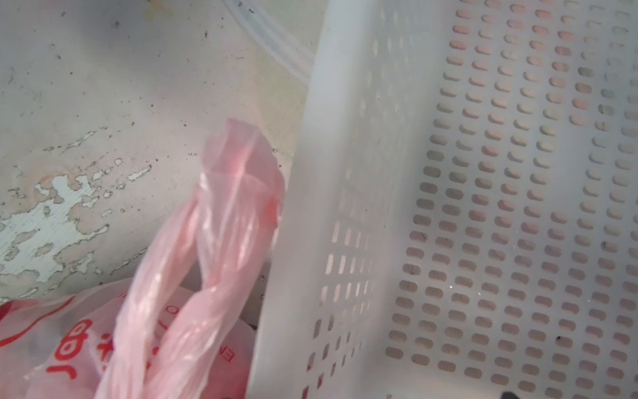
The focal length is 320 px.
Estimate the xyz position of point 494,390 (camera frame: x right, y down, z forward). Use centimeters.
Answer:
(10.7, 10.9, 17.6)

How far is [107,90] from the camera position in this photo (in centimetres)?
23.9

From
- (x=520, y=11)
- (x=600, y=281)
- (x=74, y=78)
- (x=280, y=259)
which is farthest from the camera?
(x=74, y=78)

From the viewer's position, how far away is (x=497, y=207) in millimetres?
192

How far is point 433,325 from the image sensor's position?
18.7 centimetres

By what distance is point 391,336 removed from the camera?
0.620 ft

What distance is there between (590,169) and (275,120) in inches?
8.15

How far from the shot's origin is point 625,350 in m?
0.168

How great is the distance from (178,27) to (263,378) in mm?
228

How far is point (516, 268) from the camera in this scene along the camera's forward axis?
185mm

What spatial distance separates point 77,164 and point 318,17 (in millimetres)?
186

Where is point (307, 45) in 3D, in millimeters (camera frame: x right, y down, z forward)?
(-6, -96, 225)

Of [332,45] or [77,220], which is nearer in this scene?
[332,45]

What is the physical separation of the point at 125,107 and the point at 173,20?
0.212 ft

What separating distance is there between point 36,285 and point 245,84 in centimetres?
18.2

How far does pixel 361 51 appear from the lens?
0.109 metres

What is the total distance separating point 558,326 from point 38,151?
35.5cm

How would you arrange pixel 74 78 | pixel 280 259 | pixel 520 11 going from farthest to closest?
pixel 74 78
pixel 520 11
pixel 280 259

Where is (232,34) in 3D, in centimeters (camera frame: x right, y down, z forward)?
(-5.7, -10.4, 23.3)

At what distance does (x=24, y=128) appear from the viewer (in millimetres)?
243

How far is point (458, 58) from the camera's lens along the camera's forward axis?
209mm

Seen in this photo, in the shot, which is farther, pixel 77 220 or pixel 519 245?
pixel 77 220
